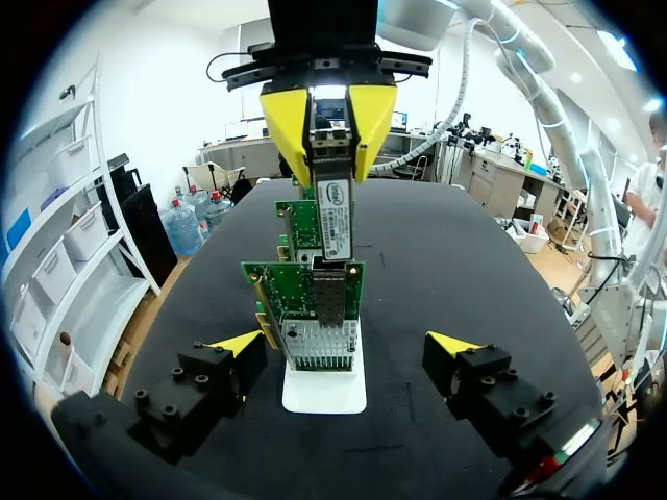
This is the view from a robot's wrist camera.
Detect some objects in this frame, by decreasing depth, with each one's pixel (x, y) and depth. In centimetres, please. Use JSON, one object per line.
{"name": "gray desk", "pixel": [260, 156], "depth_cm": 280.8}
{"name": "computer monitor", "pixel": [399, 120], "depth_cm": 225.0}
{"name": "chair", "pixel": [208, 176], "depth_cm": 167.7}
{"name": "clear water bottle", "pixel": [199, 200], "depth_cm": 156.6}
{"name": "gray desk", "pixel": [497, 181], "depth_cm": 150.2}
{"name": "clear water bottle", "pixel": [182, 225], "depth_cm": 139.4}
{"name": "clear water bottle", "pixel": [217, 209], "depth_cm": 138.8}
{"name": "white plastic stand", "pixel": [306, 392], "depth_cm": 18.0}
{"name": "green circuit board", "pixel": [302, 215], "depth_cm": 17.6}
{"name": "green circuit board", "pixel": [289, 288], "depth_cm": 12.1}

